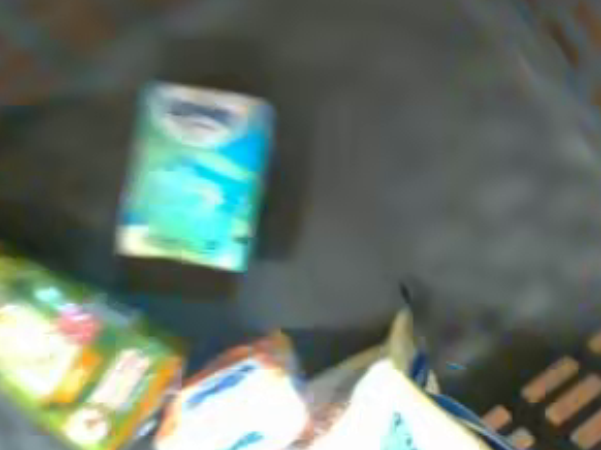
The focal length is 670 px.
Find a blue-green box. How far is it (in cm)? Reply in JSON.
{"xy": [195, 178], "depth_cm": 31.5}
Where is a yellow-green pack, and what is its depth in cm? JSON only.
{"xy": [25, 337], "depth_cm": 28.9}
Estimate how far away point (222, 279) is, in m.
0.326
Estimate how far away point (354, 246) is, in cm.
32.9
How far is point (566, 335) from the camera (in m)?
0.324
